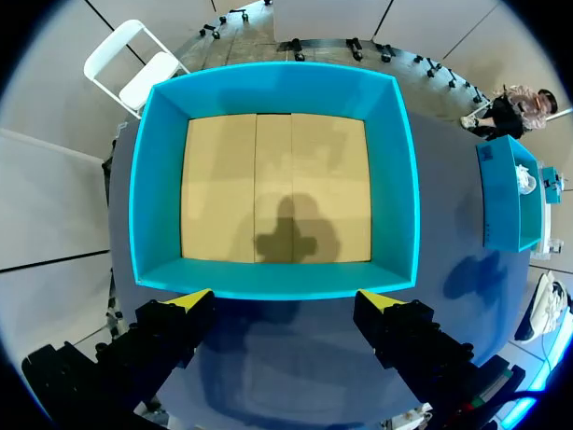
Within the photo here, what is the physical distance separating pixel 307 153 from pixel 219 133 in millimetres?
170

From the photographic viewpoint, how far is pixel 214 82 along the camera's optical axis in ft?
0.769

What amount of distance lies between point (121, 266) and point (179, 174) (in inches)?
10.87

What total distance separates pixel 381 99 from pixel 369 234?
0.791 feet

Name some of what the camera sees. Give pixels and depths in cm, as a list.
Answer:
- brown cardboard floor (273,190): 34.0 cm

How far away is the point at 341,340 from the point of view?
1.117ft

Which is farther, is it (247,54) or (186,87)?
(247,54)

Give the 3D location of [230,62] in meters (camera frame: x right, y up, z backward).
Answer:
(-0.415, 1.155, -1.112)

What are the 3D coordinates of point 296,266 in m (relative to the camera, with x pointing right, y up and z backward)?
(0.016, -0.085, -0.319)

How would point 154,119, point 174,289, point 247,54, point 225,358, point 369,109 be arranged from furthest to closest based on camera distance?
point 247,54, point 225,358, point 369,109, point 154,119, point 174,289

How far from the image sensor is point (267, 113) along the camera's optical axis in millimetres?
341

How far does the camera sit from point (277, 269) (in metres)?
0.304

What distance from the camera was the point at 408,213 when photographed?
0.220 m

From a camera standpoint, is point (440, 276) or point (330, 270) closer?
point (330, 270)

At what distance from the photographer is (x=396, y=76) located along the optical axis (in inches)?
45.68

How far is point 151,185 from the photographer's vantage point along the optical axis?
245mm

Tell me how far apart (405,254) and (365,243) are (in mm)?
117

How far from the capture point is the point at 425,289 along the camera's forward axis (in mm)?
344
